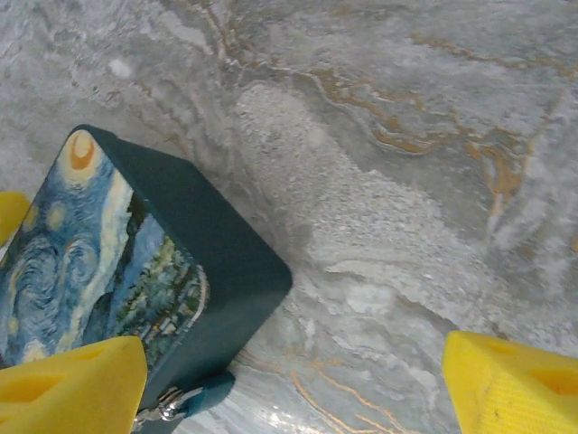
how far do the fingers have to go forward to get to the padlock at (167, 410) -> Close to 0.050 metres.
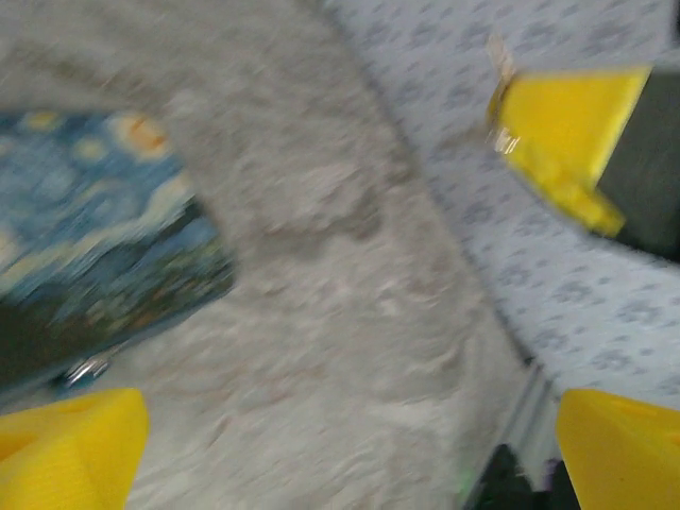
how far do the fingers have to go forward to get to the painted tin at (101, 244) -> Close to 0.124 metres.
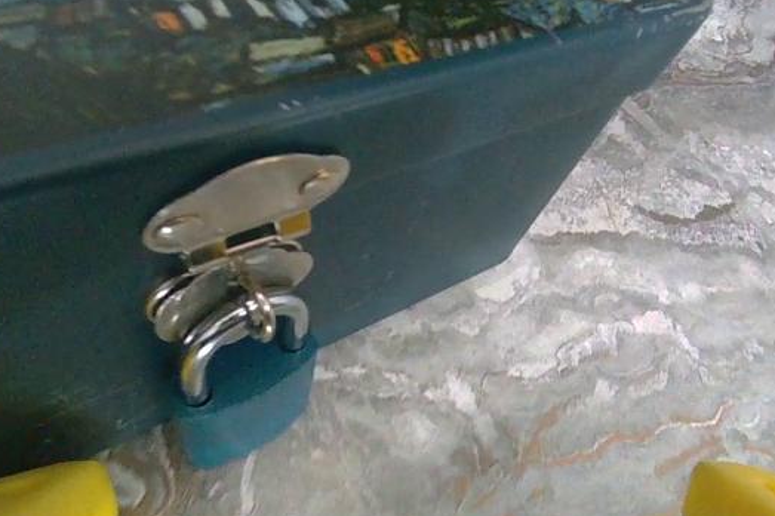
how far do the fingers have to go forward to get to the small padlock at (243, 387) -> Close to 0.006 metres.
